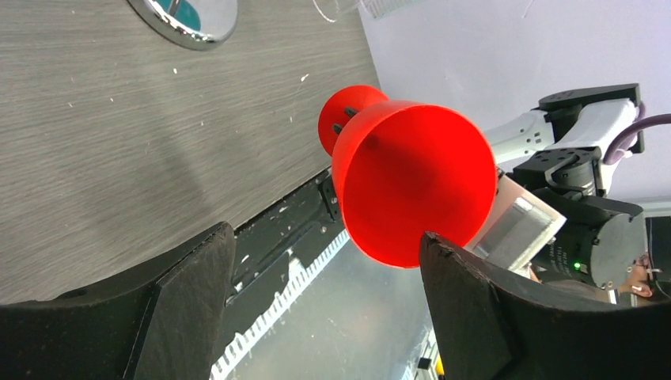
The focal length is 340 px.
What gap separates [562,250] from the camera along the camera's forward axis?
0.801ft

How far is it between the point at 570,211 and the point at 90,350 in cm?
29.4

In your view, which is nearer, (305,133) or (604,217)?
(604,217)

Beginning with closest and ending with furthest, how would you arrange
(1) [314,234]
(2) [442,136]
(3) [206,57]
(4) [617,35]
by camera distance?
(2) [442,136], (3) [206,57], (1) [314,234], (4) [617,35]

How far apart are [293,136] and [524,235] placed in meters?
0.39

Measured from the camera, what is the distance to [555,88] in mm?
682

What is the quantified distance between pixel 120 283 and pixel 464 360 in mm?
93

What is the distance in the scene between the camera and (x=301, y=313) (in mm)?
489

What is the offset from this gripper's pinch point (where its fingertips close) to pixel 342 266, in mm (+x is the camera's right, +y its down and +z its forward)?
(15, 110, 434)

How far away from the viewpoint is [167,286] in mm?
84

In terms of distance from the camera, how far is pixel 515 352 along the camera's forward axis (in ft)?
0.23

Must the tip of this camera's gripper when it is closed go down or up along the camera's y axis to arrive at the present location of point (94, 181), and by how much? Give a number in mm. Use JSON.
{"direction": "up", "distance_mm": 27}

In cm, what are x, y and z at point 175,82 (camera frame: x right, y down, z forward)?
(-17.5, -11.9, 37.2)

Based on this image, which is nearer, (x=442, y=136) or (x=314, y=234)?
(x=442, y=136)

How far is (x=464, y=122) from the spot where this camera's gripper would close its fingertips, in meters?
0.09

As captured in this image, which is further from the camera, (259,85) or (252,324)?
(259,85)

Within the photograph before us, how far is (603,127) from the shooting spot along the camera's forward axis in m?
0.39

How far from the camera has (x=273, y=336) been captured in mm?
440

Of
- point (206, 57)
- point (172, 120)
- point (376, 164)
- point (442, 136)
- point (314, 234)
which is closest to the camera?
point (442, 136)

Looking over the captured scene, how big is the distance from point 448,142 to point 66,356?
175mm

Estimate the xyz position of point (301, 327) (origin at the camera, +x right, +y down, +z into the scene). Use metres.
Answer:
(-0.049, 0.193, 0.484)

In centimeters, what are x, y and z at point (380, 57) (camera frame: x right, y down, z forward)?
(10.6, -31.7, 80.9)

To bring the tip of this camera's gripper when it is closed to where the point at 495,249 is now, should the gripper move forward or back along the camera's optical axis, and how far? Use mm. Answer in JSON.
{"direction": "forward", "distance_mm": 44}

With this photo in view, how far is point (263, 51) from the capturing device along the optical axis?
0.49 m

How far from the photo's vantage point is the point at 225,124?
0.42 metres

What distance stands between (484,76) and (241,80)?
0.54m

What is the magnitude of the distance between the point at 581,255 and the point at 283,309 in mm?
350
